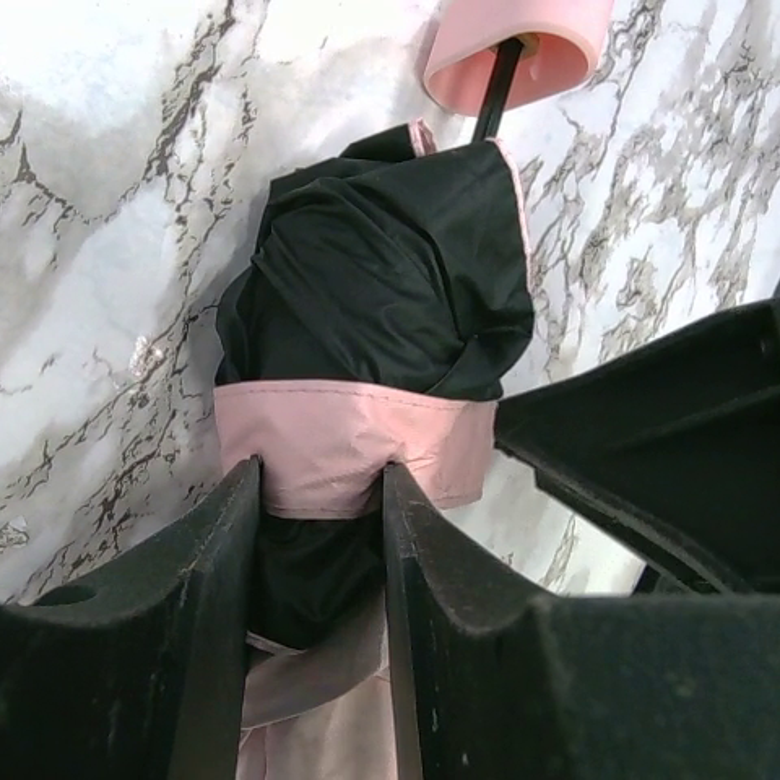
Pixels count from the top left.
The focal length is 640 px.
(1) Would the thin dark shaft survive a crop that discards the right half of the image?
Solution: no
(2) Looking at a transparency of this image from its reverse side, is the thin dark shaft to the left or right?
Solution: left
